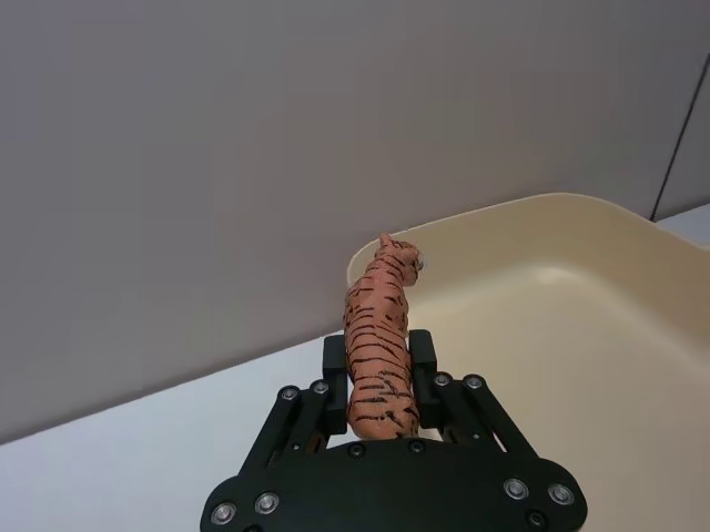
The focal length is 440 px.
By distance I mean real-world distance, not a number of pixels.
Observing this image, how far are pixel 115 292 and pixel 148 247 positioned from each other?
0.121 ft

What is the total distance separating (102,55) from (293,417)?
0.601 feet

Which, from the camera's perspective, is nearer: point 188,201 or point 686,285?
point 188,201

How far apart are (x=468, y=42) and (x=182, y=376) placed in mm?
308

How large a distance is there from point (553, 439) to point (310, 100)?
10.18 inches

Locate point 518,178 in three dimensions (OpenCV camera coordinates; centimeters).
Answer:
(14.0, -7.6, 37.1)

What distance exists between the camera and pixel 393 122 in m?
0.29

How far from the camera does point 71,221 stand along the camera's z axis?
23.5 cm

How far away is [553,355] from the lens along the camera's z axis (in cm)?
33.3

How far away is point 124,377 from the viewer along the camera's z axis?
12.14 inches

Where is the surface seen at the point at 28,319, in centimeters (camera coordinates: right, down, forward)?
(-19.2, 3.1, 25.5)

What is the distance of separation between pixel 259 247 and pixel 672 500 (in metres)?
0.29

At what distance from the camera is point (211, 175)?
25.5 centimetres

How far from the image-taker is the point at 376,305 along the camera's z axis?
15.4cm

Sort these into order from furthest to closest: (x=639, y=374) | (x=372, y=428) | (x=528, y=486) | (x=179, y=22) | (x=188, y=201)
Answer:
(x=639, y=374), (x=188, y=201), (x=179, y=22), (x=372, y=428), (x=528, y=486)

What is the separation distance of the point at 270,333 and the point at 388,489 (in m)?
0.26

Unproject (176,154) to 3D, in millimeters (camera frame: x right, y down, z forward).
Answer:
(-97, -62, 239)

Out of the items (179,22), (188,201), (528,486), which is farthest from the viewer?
(188,201)

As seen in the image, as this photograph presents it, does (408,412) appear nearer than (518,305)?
Yes

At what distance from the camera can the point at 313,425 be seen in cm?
13.5

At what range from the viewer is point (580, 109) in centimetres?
35.3

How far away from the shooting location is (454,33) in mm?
267

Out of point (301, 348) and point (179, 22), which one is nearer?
point (179, 22)
